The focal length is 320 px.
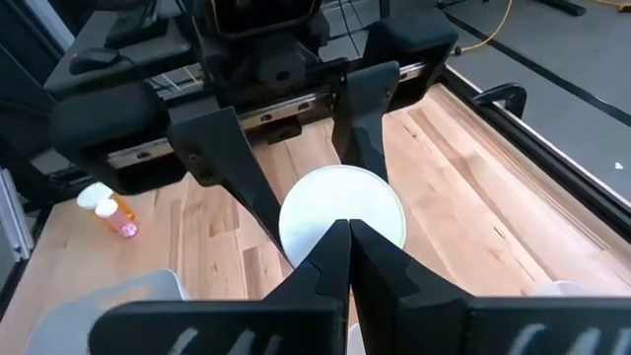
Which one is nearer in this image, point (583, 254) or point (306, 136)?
point (583, 254)

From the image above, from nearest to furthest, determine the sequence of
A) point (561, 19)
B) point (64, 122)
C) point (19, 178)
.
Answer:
1. point (64, 122)
2. point (19, 178)
3. point (561, 19)

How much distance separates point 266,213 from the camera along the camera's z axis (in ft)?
0.464

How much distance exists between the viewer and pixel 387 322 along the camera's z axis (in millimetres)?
63

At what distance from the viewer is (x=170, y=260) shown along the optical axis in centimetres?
42.0

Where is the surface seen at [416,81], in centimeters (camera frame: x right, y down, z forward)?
(5.3, -5.4, 18.1)

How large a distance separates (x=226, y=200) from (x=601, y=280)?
0.459m

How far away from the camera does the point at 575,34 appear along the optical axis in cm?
230.2

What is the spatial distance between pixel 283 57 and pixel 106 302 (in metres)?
0.320

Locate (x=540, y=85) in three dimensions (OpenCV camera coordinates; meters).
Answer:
(1.342, -0.561, 1.954)

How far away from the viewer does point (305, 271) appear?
0.068 m

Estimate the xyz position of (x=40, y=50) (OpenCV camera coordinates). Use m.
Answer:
(-2.032, -0.902, 2.275)

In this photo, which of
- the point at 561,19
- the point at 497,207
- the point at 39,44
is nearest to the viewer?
the point at 497,207

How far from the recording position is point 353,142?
0.520 ft

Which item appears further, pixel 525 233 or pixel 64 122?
pixel 525 233

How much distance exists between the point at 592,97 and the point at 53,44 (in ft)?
11.921

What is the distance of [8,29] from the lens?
2098 mm

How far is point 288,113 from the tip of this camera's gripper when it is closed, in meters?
0.079

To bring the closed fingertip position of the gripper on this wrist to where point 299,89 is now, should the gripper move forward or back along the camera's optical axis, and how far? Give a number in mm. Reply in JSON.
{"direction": "forward", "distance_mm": 49}

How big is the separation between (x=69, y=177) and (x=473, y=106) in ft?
2.302

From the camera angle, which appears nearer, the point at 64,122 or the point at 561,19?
the point at 64,122

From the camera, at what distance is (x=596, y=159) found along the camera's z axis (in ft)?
4.937

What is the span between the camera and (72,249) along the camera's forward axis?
1.517 feet

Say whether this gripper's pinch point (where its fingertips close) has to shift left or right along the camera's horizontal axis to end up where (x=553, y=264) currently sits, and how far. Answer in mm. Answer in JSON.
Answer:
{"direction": "right", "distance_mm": 232}

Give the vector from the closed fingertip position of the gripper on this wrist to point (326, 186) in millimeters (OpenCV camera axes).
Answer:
(-9, -14, 12)

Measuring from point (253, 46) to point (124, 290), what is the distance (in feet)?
0.979

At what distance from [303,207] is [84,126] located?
9.0 cm
